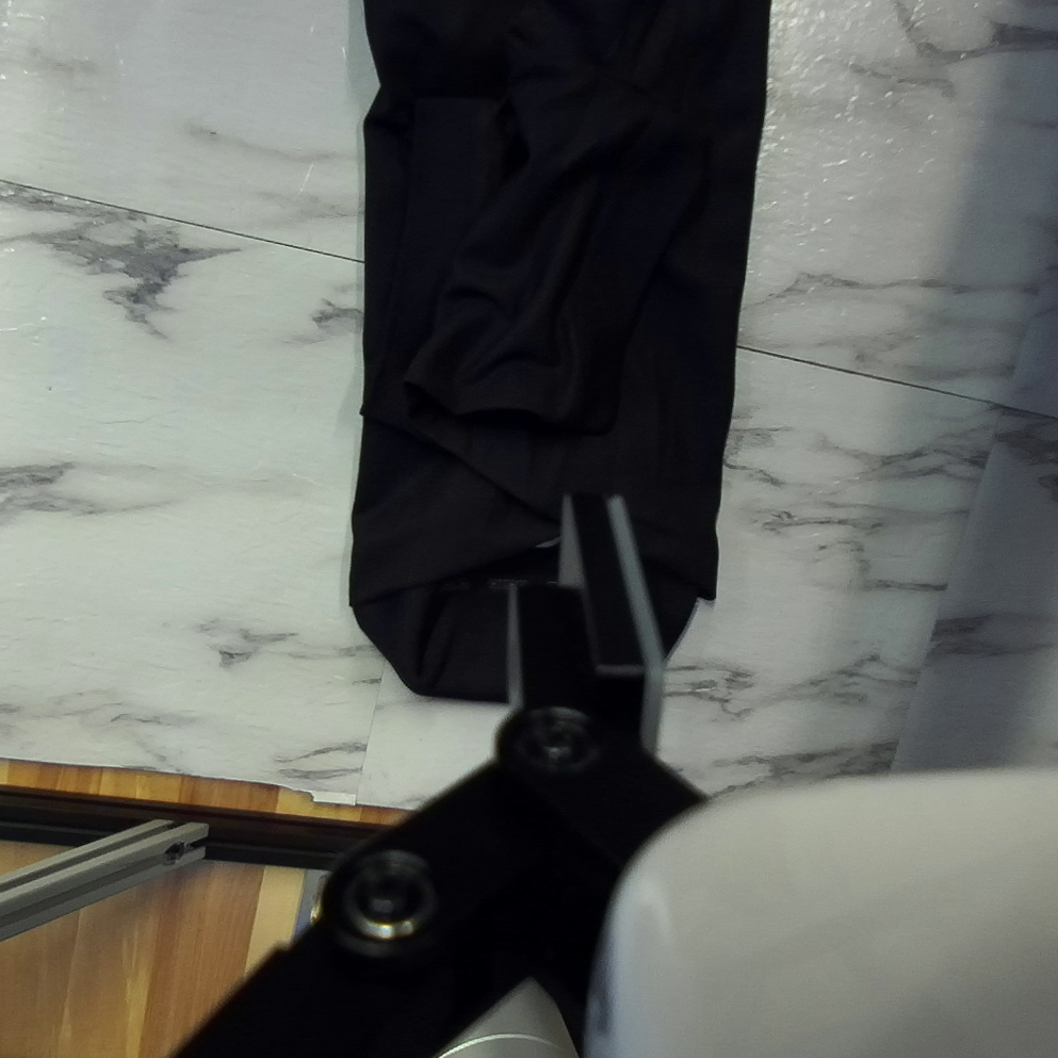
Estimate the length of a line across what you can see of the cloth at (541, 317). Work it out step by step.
Physical span ≈ 18.6 cm
Edges: (365, 316), (736, 320)
Apparent span = √((736 - 365)² + (320 - 316)²) = 371 px
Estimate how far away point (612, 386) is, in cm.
53.9
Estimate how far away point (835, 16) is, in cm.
54.7
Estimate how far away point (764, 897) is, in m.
0.072
